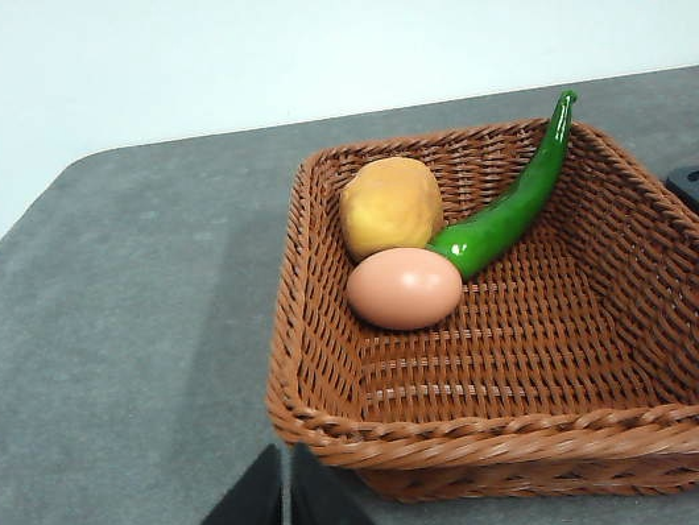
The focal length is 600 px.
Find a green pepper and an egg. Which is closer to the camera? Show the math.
Green pepper: pixel (471, 243), depth ≈ 34.1 cm
Egg: pixel (401, 289), depth ≈ 30.3 cm
Comparison: 30.3 < 34.1
Answer: egg
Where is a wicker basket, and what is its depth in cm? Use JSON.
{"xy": [554, 388], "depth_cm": 27.7}
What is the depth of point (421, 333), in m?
0.323
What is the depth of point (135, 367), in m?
0.355
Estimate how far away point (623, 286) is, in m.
0.308
